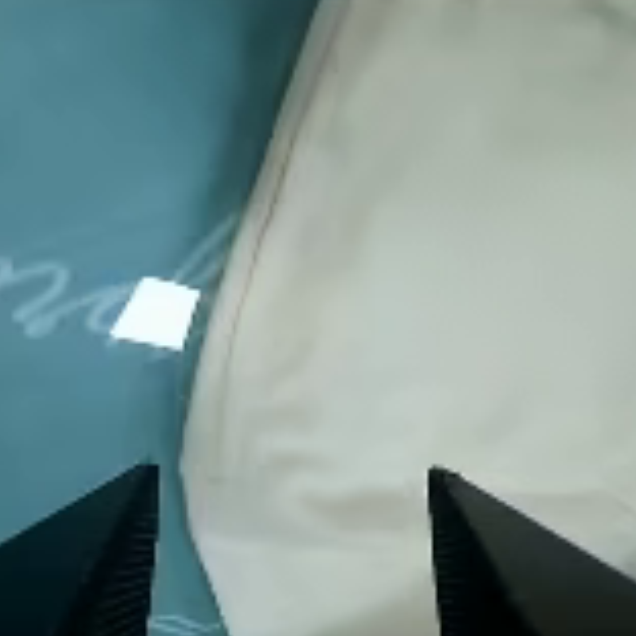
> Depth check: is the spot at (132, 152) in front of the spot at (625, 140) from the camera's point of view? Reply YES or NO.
YES.
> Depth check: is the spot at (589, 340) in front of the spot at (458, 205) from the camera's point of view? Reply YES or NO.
NO.
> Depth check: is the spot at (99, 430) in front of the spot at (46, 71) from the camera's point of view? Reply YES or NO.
NO.
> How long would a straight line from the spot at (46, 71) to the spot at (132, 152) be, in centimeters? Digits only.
2.3
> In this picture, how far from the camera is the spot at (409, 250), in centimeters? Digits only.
23.3
